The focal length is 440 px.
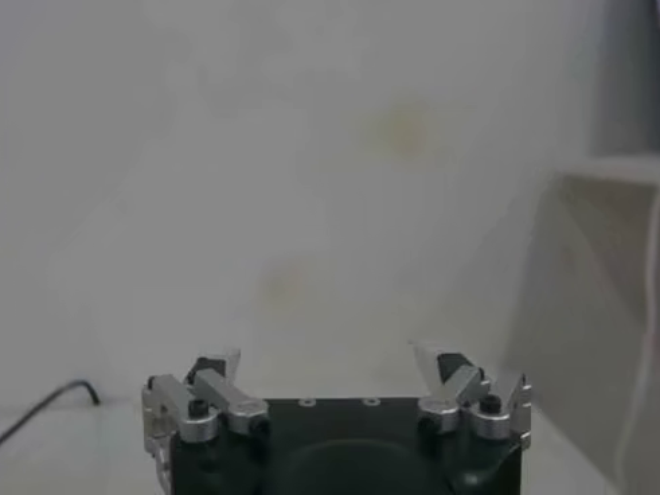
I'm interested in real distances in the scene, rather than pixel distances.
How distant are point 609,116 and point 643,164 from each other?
0.136 meters

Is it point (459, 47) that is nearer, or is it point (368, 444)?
point (368, 444)

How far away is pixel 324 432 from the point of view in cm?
14.8

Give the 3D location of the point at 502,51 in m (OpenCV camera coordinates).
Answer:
(0.202, -0.230, 0.534)

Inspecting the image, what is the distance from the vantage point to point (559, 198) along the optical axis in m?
0.578

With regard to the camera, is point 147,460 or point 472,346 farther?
point 472,346

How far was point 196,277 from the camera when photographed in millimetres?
544

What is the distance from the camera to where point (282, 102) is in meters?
0.516

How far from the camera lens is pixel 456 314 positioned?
593mm

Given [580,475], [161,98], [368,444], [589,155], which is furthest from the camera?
[589,155]

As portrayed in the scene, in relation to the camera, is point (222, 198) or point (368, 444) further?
point (222, 198)

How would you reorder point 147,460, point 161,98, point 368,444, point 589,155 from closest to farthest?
point 368,444 → point 147,460 → point 161,98 → point 589,155

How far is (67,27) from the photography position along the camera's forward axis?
47.8 cm

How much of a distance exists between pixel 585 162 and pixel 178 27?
0.505m

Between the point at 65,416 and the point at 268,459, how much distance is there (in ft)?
1.757

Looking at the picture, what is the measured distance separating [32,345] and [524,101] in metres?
0.682

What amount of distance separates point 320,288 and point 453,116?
265 mm

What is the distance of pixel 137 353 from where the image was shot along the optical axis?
0.554 metres

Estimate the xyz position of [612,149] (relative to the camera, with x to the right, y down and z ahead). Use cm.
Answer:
(35.4, -12.2, 57.2)

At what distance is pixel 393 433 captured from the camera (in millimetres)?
147

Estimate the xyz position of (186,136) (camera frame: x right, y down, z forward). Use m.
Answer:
(-0.168, -0.129, 0.511)

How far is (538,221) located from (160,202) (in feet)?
1.555

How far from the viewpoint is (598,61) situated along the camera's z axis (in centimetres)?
54.9
